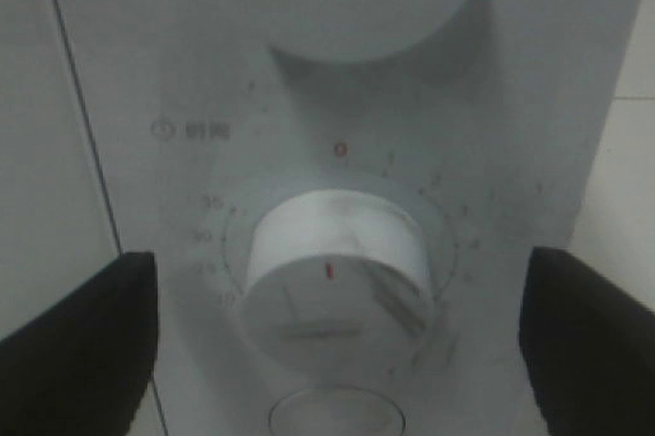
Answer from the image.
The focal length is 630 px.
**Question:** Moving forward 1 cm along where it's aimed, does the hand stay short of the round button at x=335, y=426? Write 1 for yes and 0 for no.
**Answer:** 1

